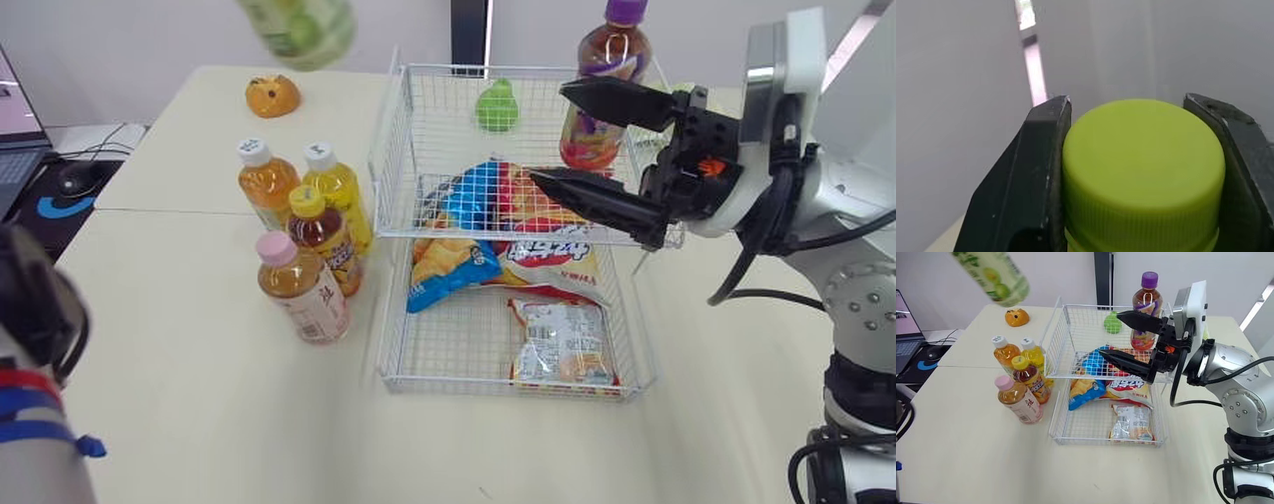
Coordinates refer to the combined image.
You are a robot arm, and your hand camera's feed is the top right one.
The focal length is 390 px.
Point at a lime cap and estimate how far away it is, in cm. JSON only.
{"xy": [1142, 168], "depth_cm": 7.0}
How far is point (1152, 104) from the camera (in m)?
0.087
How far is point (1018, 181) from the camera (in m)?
0.067
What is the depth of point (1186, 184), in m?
0.067
